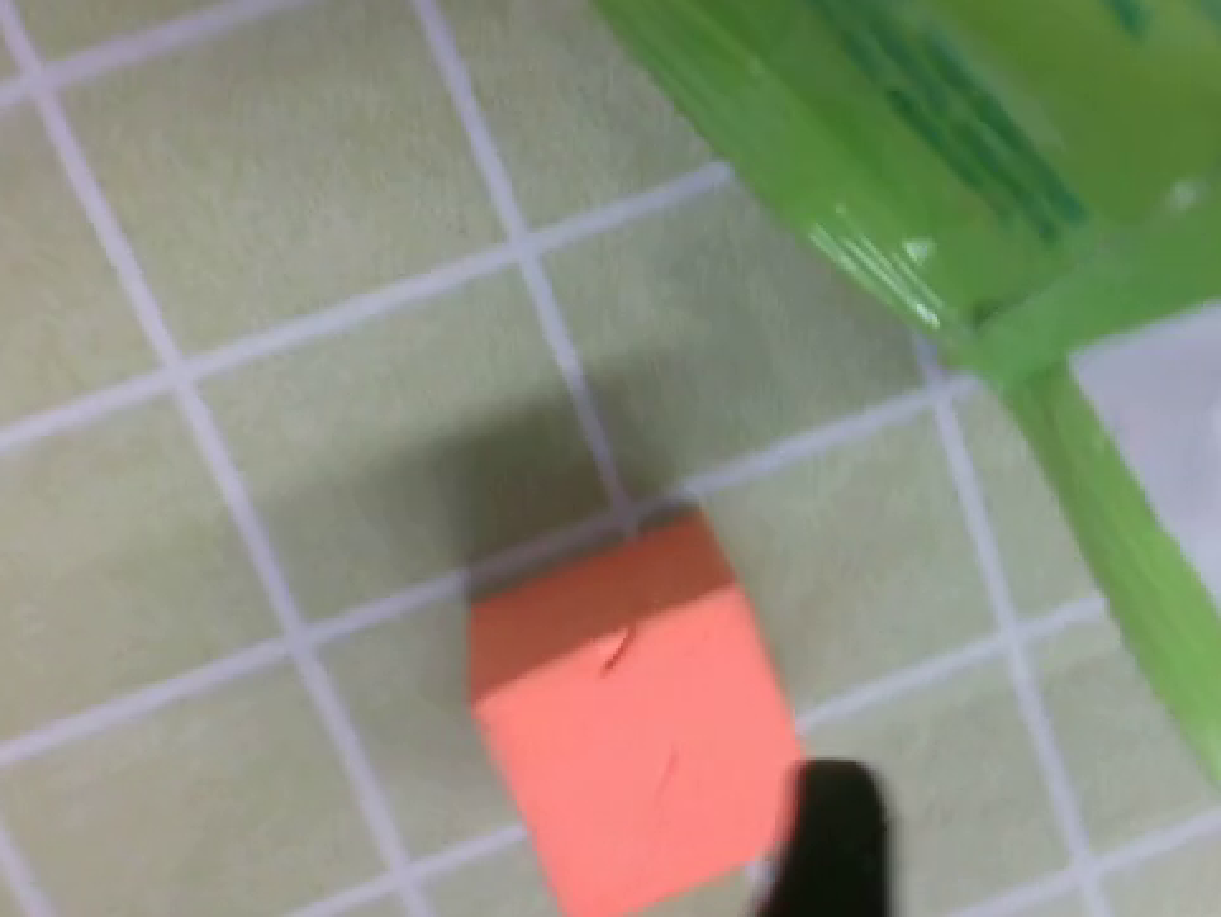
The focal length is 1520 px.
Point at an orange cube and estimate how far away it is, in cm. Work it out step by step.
Position in the image: (634, 743)
Edge pixels: (570, 560), (705, 883)
Apparent size = sqrt((705 - 570)**2 + (883 - 560)**2) = 350 px
Actual size ~ 4.6 cm
Distance from the camera = focal length * actual size / apparent size = 1520 * 4.6 / 350 = 20.0 cm
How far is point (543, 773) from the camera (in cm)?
18.5
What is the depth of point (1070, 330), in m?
0.15
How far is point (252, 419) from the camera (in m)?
0.20
